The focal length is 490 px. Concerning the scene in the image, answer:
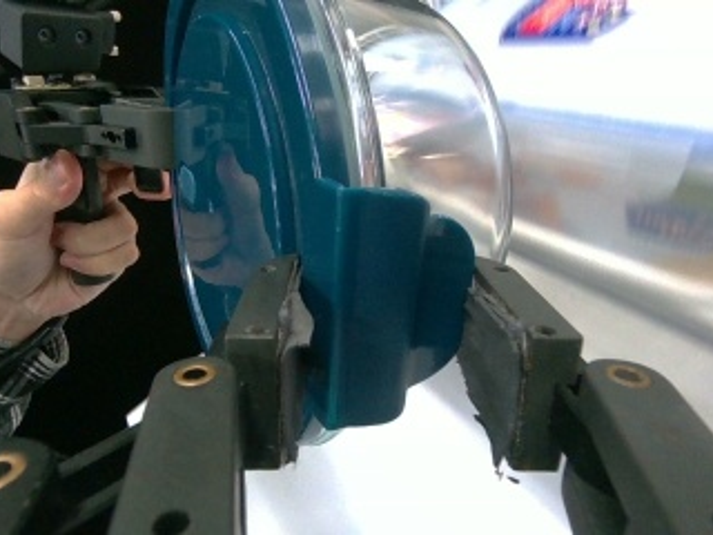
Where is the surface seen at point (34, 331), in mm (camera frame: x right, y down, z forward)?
(-214, 42, 312)

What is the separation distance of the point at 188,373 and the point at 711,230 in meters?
0.149

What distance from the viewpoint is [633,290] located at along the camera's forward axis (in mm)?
179

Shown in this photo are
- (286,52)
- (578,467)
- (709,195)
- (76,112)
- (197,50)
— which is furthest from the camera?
(76,112)

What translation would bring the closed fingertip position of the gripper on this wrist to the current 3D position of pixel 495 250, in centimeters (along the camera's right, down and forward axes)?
(4.2, -1.2, 5.3)

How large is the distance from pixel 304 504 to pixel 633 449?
15.43 inches

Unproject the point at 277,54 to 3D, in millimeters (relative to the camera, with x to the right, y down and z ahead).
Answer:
(-16, -42, 95)

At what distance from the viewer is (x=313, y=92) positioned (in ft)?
0.293

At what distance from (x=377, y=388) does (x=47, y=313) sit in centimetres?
28.8

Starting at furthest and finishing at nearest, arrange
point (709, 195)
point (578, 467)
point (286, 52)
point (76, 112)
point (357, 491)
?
point (357, 491) > point (76, 112) > point (709, 195) > point (286, 52) > point (578, 467)

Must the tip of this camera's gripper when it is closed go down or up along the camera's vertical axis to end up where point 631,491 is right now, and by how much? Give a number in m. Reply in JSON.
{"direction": "down", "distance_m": 0.018}

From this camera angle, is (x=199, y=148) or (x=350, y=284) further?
(x=199, y=148)

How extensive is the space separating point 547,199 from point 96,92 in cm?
22.4

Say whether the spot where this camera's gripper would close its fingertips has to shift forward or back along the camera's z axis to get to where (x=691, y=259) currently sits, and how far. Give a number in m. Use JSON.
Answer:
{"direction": "forward", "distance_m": 0.043}

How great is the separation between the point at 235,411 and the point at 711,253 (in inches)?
6.00

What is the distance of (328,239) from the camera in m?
0.083

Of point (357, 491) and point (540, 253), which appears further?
point (357, 491)

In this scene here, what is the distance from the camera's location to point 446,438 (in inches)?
15.20

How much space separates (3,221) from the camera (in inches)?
9.25

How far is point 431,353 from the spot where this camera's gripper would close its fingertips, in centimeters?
2.4

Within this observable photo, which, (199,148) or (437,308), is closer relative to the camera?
(437,308)

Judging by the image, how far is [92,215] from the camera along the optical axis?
25.7 cm

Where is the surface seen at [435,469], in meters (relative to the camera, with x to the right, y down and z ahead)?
(0.060, 0.155, 0.373)

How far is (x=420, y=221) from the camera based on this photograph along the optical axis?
0.083 meters

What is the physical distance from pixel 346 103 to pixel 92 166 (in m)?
0.204

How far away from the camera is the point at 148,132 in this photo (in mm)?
198

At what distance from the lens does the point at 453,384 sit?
416mm
